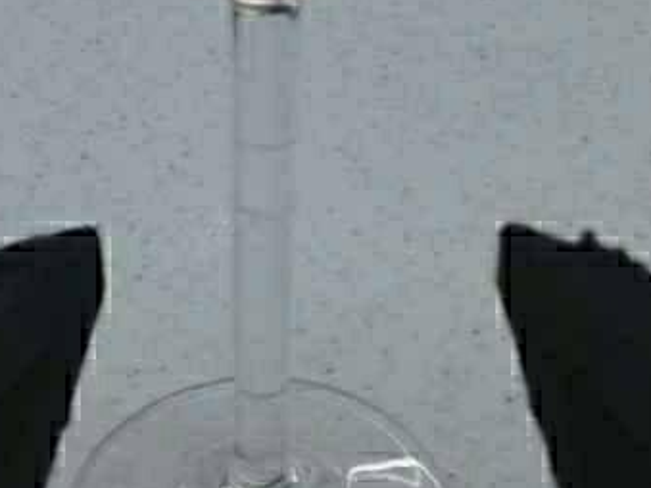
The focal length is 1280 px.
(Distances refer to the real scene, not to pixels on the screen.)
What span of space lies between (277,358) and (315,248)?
3.44 inches

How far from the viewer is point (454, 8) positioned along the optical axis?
1.304 feet

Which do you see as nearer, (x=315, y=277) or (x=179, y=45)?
(x=315, y=277)

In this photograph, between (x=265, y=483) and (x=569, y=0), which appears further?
(x=569, y=0)

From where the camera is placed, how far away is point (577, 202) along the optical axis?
31.3 cm

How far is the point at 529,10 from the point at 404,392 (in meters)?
0.18

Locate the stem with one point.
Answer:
(265, 233)

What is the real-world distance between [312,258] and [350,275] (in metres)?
0.01

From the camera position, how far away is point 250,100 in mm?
178

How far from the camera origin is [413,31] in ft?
1.26

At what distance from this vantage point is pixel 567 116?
1.135 feet

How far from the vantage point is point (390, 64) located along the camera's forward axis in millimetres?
368

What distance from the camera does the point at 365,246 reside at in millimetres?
298

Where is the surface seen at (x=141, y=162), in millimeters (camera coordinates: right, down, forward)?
(-47, -21, 326)

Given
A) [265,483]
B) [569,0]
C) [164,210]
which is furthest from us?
[569,0]

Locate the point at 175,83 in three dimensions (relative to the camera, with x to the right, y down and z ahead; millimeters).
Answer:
(-42, -45, 359)

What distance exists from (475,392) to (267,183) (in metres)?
0.09

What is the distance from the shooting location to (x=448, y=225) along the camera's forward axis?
0.30m
